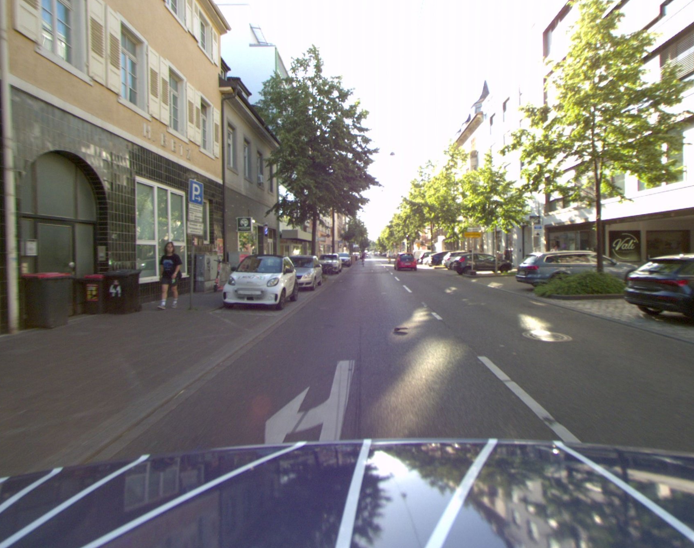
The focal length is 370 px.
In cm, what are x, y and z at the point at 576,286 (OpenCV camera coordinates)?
(754, 39, 1172)

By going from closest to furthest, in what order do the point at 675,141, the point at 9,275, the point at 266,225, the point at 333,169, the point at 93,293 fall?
1. the point at 9,275
2. the point at 93,293
3. the point at 675,141
4. the point at 333,169
5. the point at 266,225

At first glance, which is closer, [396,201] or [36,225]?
[36,225]

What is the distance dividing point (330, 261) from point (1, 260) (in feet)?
71.1

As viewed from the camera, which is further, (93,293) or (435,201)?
(435,201)

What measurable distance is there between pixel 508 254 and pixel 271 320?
2543cm

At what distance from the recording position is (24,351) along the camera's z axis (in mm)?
6505

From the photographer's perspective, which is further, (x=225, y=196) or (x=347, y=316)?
(x=225, y=196)

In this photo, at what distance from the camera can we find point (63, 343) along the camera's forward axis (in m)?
7.02

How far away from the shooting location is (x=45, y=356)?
6.26m

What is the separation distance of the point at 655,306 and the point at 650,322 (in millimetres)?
1208

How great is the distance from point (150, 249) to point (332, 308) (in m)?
5.62

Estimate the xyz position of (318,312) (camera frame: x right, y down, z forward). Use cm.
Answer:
(-80, 111, 1096)

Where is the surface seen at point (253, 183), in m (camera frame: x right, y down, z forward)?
(-5.19, -5.17, 21.08)

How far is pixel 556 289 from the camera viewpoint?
12.1m

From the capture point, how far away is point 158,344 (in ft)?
23.2

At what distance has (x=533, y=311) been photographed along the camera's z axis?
33.7 feet

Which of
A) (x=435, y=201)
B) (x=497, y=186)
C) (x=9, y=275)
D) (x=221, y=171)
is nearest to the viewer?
(x=9, y=275)

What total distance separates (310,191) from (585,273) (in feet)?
41.4

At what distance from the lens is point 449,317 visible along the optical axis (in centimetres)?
914

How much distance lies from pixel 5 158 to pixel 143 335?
3889 millimetres

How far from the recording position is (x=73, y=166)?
855cm

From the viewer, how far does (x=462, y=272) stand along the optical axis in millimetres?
25502
